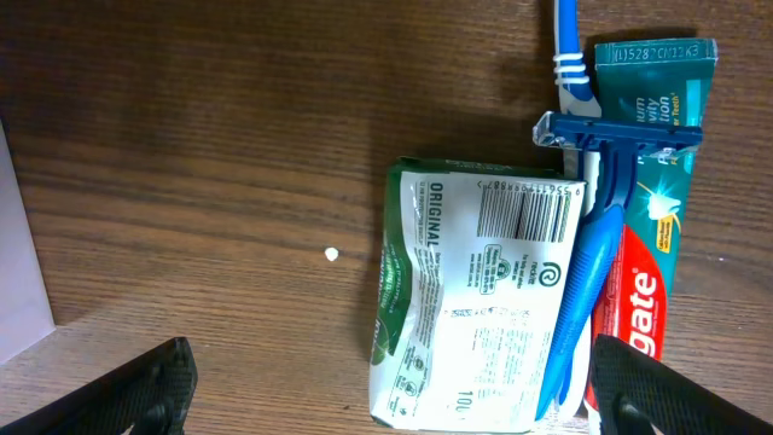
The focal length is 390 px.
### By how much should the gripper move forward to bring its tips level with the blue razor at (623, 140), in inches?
The blue razor at (623, 140) is 1.4 inches ahead.

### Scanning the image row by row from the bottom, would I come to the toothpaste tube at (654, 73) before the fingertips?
No.

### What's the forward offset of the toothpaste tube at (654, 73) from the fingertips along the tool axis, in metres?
Roughly 0.054 metres.

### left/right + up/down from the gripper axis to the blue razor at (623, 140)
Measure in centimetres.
To center the blue razor at (623, 140) on the tool axis, the gripper moves 6.7 centimetres to the right and 4.5 centimetres up.

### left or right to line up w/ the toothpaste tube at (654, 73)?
It's right for the toothpaste tube at (654, 73).

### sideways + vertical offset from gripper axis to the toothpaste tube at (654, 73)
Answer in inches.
You'd move 3.2 inches to the right and 2.4 inches up.

